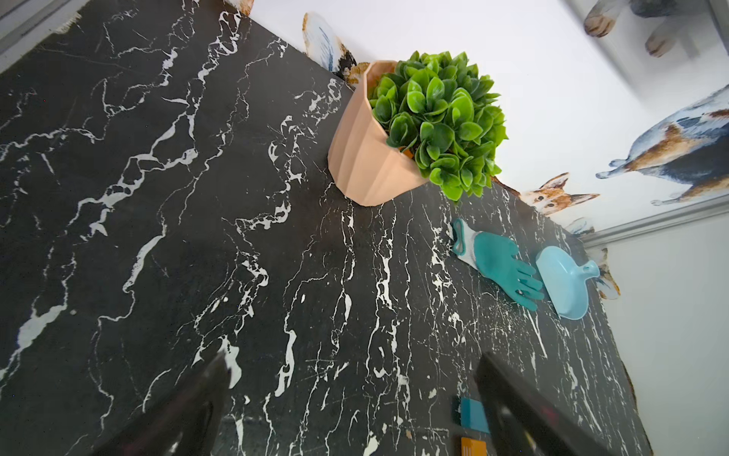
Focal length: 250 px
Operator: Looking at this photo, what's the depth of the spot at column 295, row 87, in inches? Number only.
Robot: 14.5
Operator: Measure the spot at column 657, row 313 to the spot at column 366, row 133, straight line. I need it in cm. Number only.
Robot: 86.0
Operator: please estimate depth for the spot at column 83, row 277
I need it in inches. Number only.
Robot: 7.4
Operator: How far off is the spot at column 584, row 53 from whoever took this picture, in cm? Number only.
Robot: 38.7
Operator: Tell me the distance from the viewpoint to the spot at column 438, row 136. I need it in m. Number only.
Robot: 0.223
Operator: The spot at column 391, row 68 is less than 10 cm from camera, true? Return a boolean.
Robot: false
